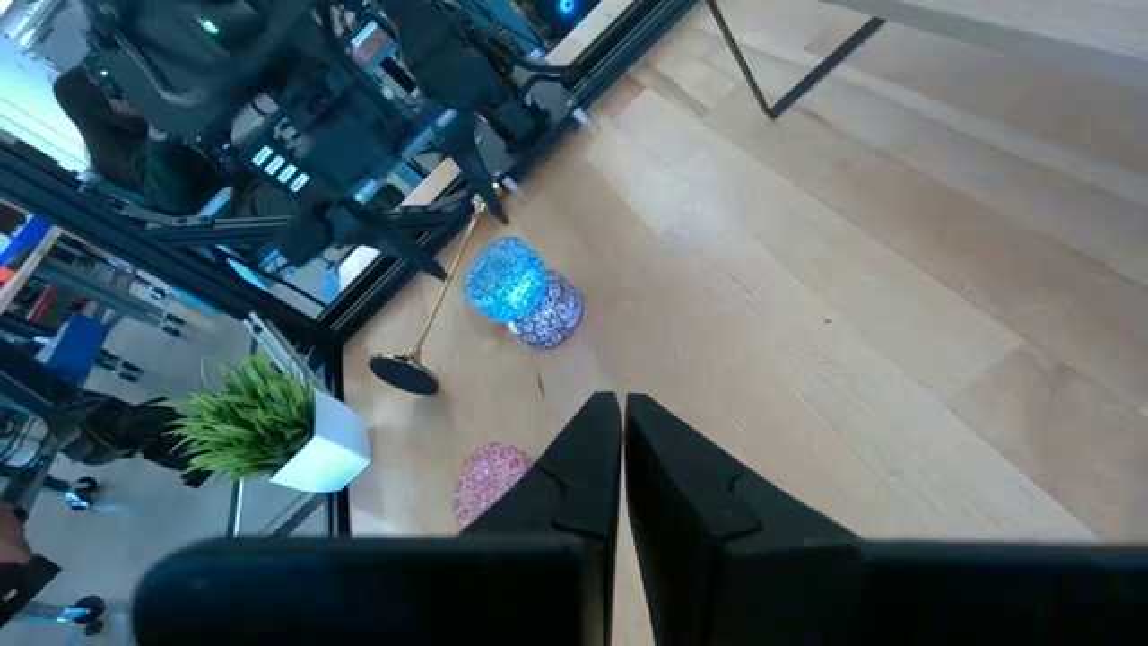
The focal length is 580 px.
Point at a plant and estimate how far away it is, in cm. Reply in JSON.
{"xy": [241, 429], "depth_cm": 47.6}
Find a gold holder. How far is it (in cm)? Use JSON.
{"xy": [400, 368], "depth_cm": 51.5}
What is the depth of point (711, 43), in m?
0.558
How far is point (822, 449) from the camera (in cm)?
30.4
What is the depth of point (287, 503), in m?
2.248
